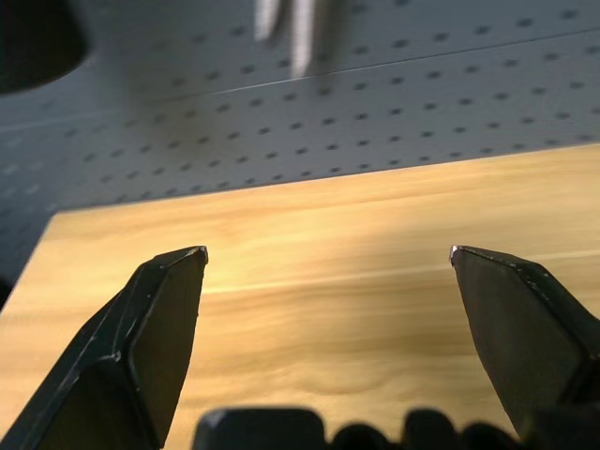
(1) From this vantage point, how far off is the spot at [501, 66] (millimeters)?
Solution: 233
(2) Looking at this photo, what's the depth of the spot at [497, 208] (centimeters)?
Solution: 26.0
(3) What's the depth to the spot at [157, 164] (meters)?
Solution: 0.308
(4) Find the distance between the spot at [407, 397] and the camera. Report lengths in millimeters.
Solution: 194
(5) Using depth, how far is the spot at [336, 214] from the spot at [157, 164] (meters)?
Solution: 0.157
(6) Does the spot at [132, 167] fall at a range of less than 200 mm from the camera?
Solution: No
